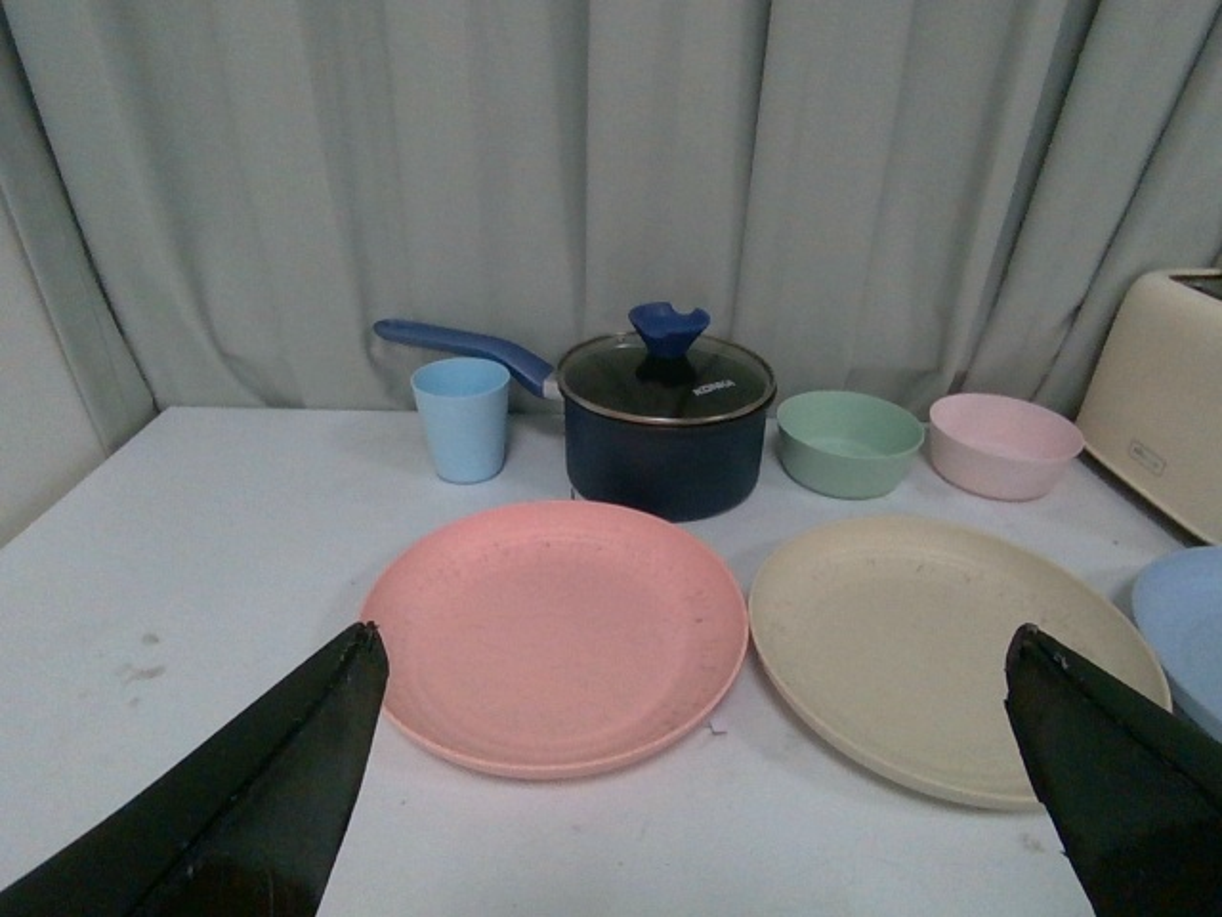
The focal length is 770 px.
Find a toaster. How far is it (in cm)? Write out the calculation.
Location: (1152, 405)
Edges: (1149, 274), (1149, 503)
Apparent size = 503 - 274 = 229 px
Actual size ≈ 18.4 cm
Depth = focal length · actual size / apparent size = 770 · 18.4 / 229 = 61.9 cm
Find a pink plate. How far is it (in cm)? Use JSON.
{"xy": [562, 635], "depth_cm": 46.0}
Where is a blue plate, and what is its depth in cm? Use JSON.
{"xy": [1177, 591], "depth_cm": 48.6}
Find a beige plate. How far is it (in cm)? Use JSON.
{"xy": [884, 619], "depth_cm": 47.3}
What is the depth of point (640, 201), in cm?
59.1
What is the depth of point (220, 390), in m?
0.701
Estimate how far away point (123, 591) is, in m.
0.500
